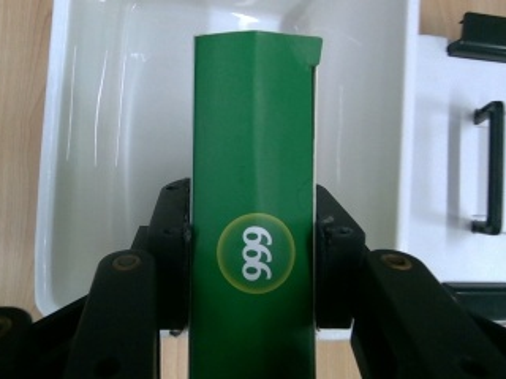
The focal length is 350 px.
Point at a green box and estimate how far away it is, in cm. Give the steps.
Position in the image: (252, 318)
Edges: (193, 204), (312, 206)
Apparent span = √((312 − 193)² + (206 − 204)²) = 119 px
Physical span ≈ 2.8 cm
Distance from the camera = focal length × physical span / apparent span = 350 × 2.8 / 119 = 8.2 cm
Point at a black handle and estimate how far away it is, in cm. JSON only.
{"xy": [489, 226], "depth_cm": 26.2}
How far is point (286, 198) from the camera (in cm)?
8.1
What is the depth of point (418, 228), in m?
0.289
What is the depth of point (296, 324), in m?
0.080
